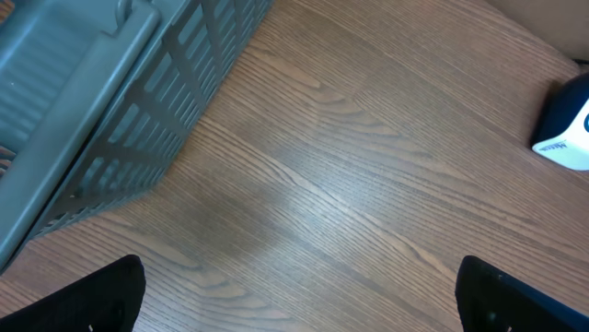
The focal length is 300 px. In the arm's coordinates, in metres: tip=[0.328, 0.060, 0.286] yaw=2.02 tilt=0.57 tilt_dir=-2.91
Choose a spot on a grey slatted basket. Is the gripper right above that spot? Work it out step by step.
Grey slatted basket: at (95, 138)
Spot straight below the gripper: (261, 215)
Error right in the picture ≈ -0.091 m
Error up in the picture ≈ 0.051 m
Picture right, in the arm's axes = (cos(yaw), sin(yaw)) = (cos(2.02), sin(2.02)) = (-0.434, 0.901)
Picture up, in the arm's axes = (-sin(yaw), cos(yaw)) = (-0.901, -0.434)
Move = error right × picture right + error up × picture up = -0.091 × (-0.434, 0.901) + 0.051 × (-0.901, -0.434) = (-0.006, -0.104) m
Goal = tip + move = (0.328, 0.060) + (-0.006, -0.104) = (0.322, -0.044) m
Distance to move = √((-0.006)² + (-0.104)²) = 0.104 m
Lined up (within 0.02 m)? 0.104 ≥ 0.02, so no
